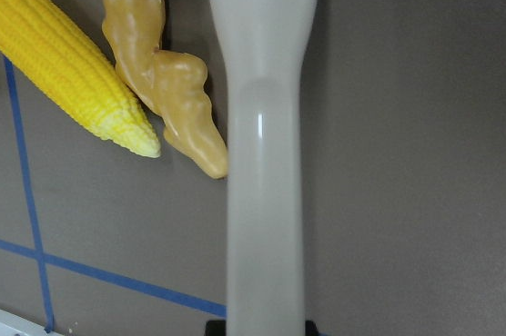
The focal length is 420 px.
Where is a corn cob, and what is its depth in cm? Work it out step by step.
Location: (26, 26)
Opposite edges: (29, 77), (78, 29)
Size in pixels = sqrt((78 - 29)^2 + (77 - 29)^2) = 69 px
Actual size ≈ 4.5 cm
Distance = focal length * actual size / size in pixels = 420 * 4.5 / 69 = 27.4 cm
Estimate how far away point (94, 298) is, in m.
0.36
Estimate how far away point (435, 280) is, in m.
0.23
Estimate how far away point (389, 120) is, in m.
0.22
